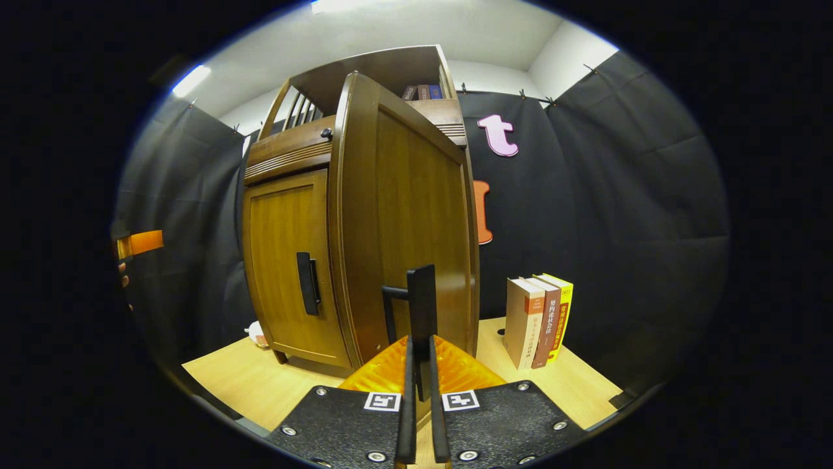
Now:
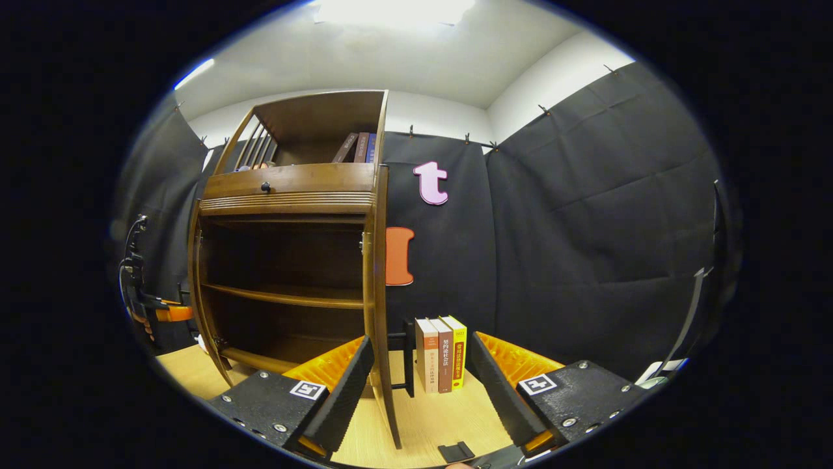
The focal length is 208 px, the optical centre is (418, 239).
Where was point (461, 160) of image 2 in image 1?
[523, 113]
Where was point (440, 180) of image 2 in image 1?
[506, 132]
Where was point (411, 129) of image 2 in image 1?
[463, 86]
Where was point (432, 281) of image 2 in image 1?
[512, 239]
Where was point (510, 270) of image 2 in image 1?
[590, 227]
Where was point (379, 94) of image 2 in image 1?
[430, 48]
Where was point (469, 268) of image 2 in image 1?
[550, 226]
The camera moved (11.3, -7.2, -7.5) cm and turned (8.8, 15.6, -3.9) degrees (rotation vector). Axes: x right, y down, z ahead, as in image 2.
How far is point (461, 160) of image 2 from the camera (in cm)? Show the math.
Match in image 1: (523, 113)
Lens distortion: too large to triangulate
Depth by eye ≈ 122.4 cm
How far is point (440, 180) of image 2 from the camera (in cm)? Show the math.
Match in image 1: (506, 132)
Lens distortion: too large to triangulate
Depth by eye ≈ 115.4 cm
